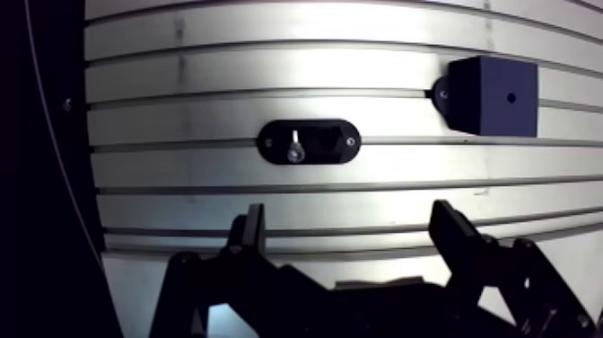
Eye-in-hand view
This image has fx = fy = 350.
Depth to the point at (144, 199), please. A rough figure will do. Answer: 0.37 m.
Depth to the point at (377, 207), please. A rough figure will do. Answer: 0.37 m.
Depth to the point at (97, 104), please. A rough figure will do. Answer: 0.35 m.
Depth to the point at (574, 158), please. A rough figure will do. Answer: 0.35 m.
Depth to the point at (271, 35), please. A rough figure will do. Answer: 0.33 m.
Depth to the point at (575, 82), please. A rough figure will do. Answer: 0.33 m.
